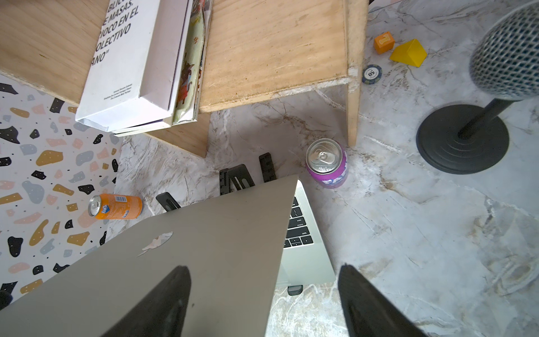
Determine the distance from the purple can at pixel x=326, y=163 to the microphone stand at pixel x=462, y=139. Give it in mm. 226 mm
What's the distance to the orange can at pixel x=115, y=206 from the camera position? Give it in mm. 517 mm
Estimate the orange can at pixel x=115, y=206's real width, not how big it looks in the image. Give it in mm. 66 mm
Camera distance of the microphone stand? Give it in mm. 302 mm
